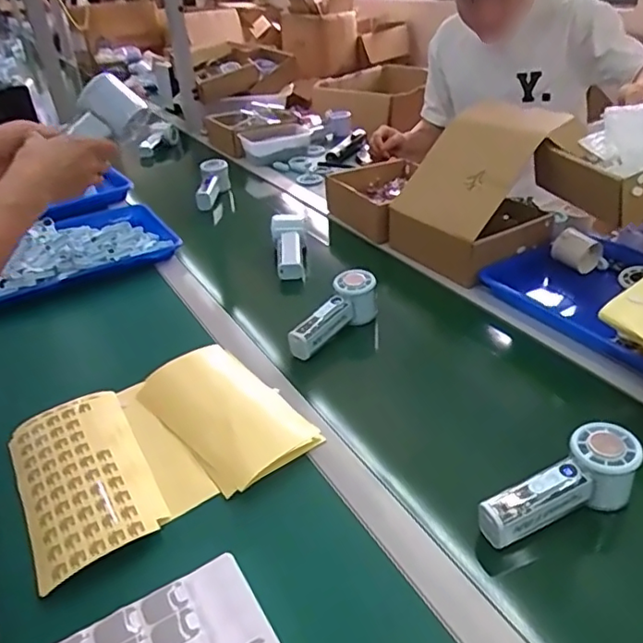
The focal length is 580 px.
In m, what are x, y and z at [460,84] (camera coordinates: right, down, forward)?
(0.341, -0.581, 1.401)

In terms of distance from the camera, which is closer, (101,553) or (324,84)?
(101,553)

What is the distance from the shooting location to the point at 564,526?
524mm

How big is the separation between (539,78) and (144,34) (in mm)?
1949

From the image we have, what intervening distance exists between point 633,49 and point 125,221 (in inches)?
41.11

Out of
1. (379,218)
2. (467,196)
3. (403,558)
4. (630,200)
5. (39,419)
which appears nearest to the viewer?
(403,558)

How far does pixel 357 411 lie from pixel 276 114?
86.7 cm

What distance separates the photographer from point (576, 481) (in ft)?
1.639

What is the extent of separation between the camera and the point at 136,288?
0.919 meters

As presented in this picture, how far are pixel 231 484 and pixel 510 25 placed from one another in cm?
117.0

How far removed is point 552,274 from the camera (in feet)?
2.906

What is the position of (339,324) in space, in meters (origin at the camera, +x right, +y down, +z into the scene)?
(0.024, 0.004, 0.759)

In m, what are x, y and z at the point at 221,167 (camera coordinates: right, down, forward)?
(-0.213, -0.328, 1.231)

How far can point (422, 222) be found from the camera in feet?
2.949

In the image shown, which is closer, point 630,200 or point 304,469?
point 304,469

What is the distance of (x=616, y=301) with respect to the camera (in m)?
0.621

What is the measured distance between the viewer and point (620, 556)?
628mm

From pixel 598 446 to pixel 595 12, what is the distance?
1007 mm

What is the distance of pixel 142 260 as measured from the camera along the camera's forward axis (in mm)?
945

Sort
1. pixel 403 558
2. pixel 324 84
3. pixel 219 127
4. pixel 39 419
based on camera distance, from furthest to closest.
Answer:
pixel 324 84 > pixel 219 127 > pixel 39 419 > pixel 403 558

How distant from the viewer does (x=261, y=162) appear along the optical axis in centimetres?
138.4

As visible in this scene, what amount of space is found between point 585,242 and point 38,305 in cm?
82.6
